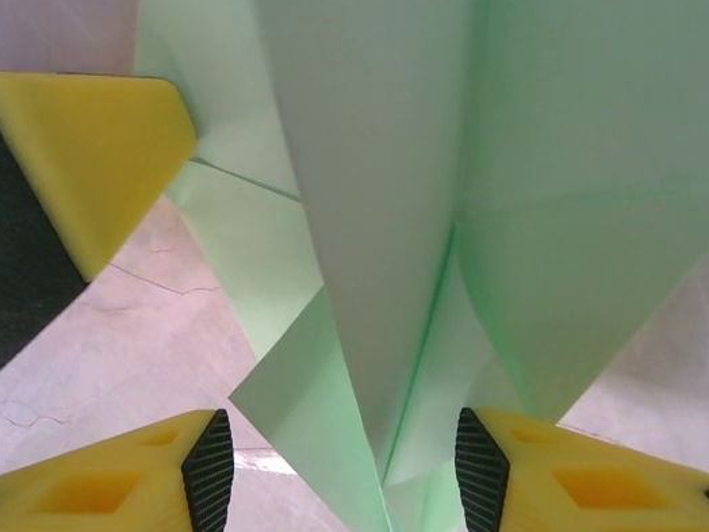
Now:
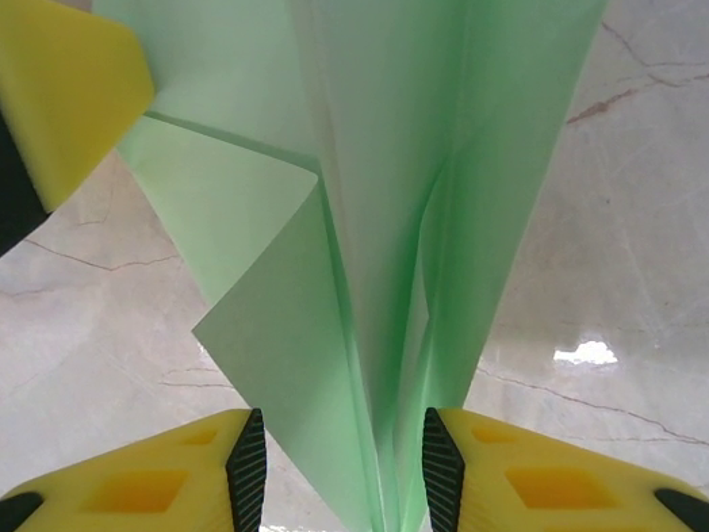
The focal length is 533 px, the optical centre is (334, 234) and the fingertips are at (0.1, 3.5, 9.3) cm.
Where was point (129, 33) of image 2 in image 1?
[167, 86]
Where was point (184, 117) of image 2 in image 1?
[225, 166]
